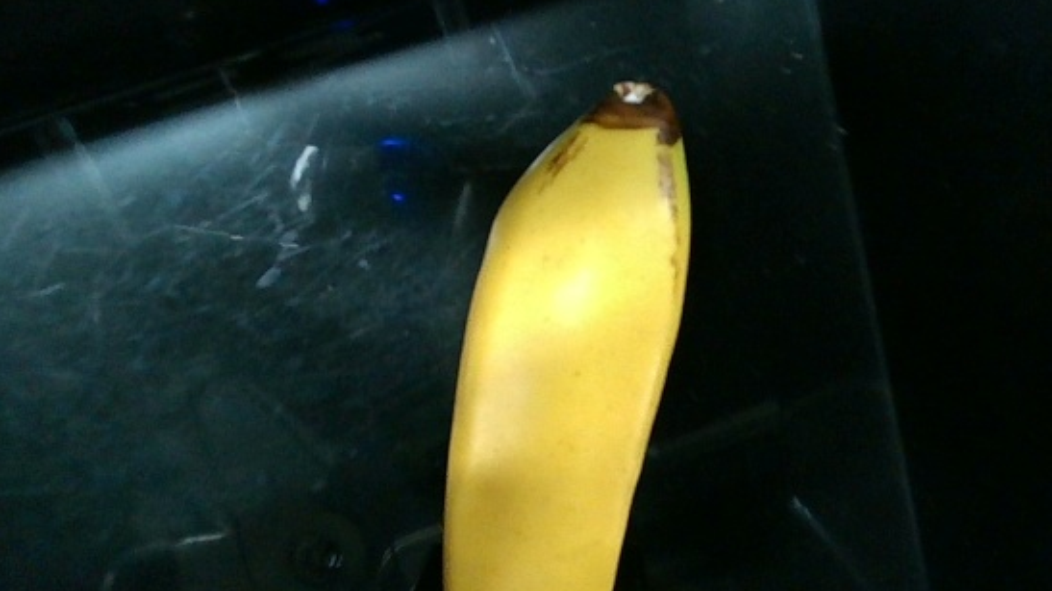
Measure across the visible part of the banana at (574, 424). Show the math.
True size ≈ 3.3 cm
Edge pixels: (457, 402), (647, 439)
Size in the image = √((647 - 457)² + (439 - 402)²) = 194 px
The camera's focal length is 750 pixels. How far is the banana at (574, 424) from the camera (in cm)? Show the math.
Distance = focal length · true size / size in the image = 750 · 3.3 / 194 = 12.8 cm
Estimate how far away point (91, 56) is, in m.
0.14
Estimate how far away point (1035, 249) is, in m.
0.15
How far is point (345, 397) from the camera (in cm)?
16.9
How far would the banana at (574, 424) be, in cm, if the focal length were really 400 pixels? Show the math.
Distance = focal length · true size / size in the image = 400 · 3.3 / 194 = 6.8 cm
